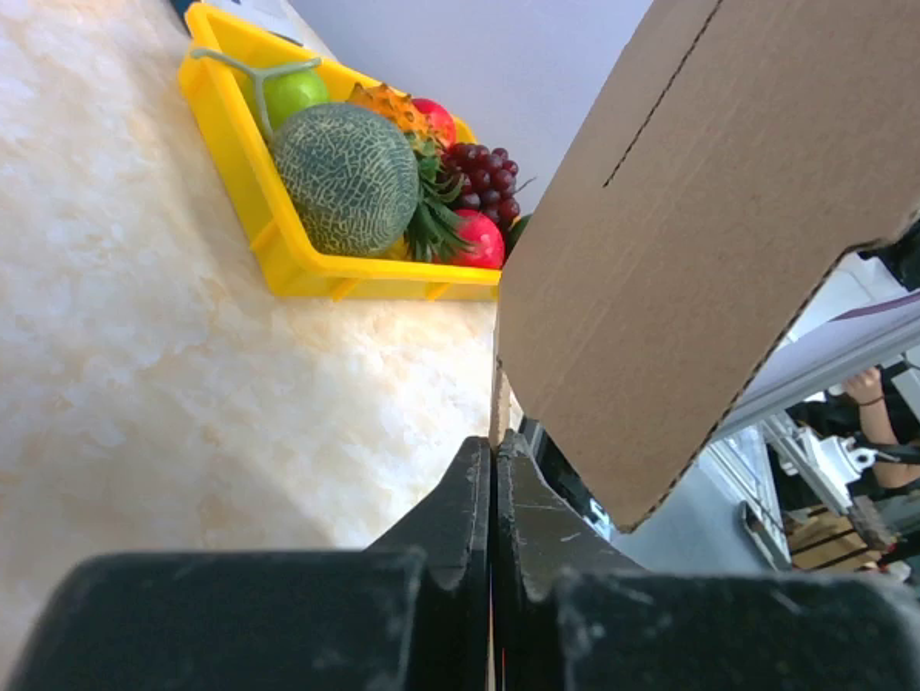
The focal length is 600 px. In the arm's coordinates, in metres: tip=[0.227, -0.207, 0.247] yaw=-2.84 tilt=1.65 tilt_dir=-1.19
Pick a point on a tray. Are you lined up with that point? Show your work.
Tray: pixel (284, 255)
Going straight down, the gripper lands at: (143, 686)
Offset right in the picture ≈ -0.032 m, ignoring height (the point only appears right of the landing spot because of the viewpoint)
Offset up in the picture ≈ 0.272 m
Picture right, in the arm's axes = (cos(yaw), sin(yaw)) = (cos(-2.84), sin(-2.84)) = (-0.955, -0.297)
Picture up, in the arm's axes = (-sin(yaw), cos(yaw)) = (0.297, -0.955)
Move = offset right × picture right + offset up × picture up = -0.032 × (-0.955, -0.297) + 0.272 × (0.297, -0.955) = (0.111, -0.250) m
Goal = tip + move = (0.227, -0.207) + (0.111, -0.250) = (0.338, -0.457) m
Length of the move = √(0.111² + (-0.250)²) = 0.274 m
Lined up (within 0.02 m)? 0.274 ≥ 0.02, so no
